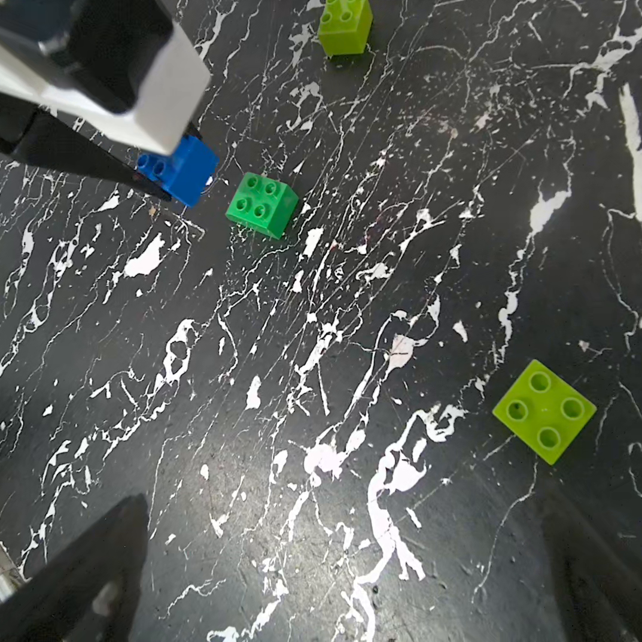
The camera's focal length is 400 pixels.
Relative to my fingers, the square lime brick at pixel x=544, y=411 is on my right.
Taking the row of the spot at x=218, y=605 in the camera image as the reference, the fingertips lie above it.
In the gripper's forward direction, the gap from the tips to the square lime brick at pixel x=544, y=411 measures 79 mm.
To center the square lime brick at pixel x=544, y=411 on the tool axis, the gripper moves 89 mm to the right and 41 mm down.
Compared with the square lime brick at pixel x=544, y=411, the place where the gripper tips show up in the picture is lower.
